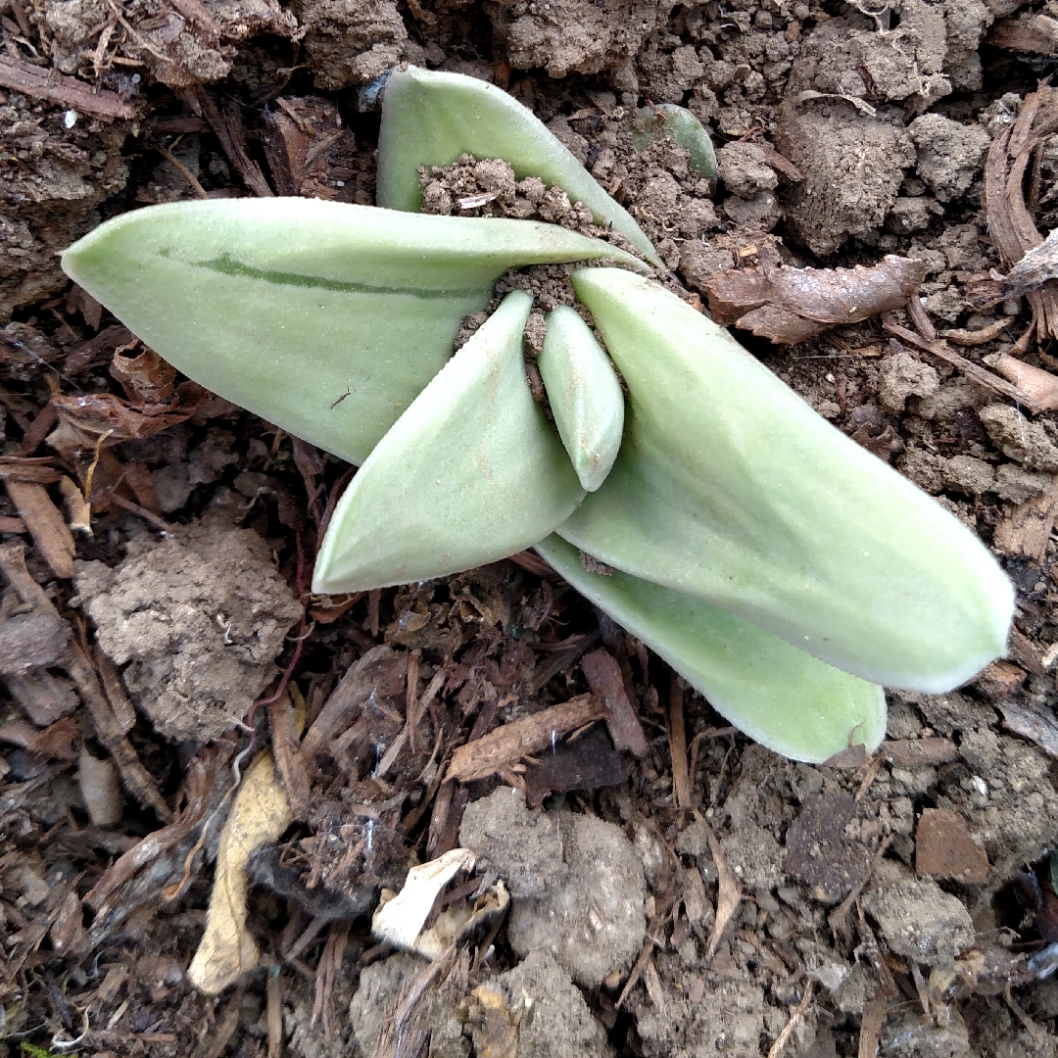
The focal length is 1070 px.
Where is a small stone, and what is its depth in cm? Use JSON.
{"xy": [948, 848], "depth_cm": 19.5}
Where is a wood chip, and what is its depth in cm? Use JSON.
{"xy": [809, 296], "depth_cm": 19.7}
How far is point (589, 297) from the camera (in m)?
0.168
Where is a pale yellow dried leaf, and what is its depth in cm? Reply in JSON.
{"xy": [229, 880], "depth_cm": 19.6}
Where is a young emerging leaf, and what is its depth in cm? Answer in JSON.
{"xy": [308, 300], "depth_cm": 15.6}
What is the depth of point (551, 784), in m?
0.203
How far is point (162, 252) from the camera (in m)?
0.150
